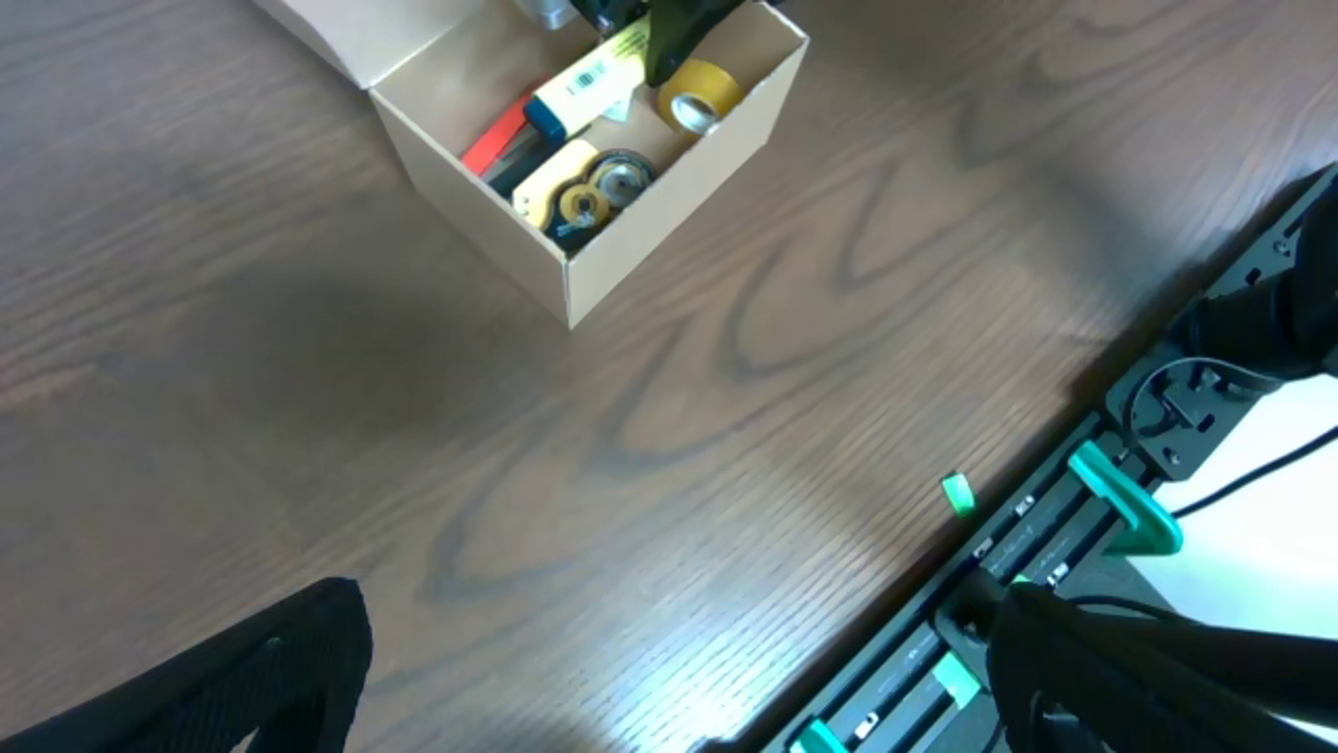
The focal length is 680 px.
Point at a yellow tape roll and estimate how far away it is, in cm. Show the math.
Position in the image: (699, 95)
Endpoints: (674, 124), (722, 70)
Size in pixels = √((722 − 674)² + (124 − 70)²) = 72 px
Physical size ≈ 4.5 cm
Depth = focal length × physical size / size in pixels = 680 × 4.5 / 72 = 42.5 cm
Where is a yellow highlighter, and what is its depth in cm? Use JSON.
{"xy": [607, 74], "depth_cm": 31.3}
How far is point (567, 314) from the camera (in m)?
0.390
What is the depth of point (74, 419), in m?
0.369
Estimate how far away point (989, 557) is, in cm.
38.7
